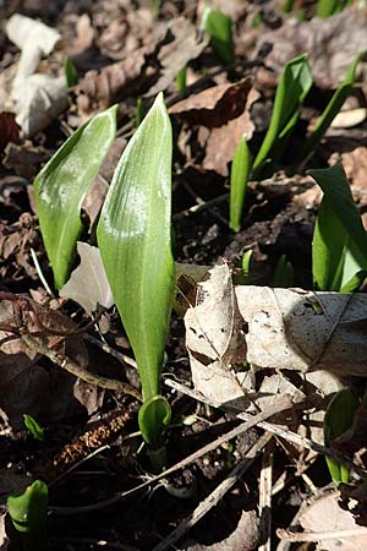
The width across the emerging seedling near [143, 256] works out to 2.0 centimetres.
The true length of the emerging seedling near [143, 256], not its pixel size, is 10.3 centimetres.
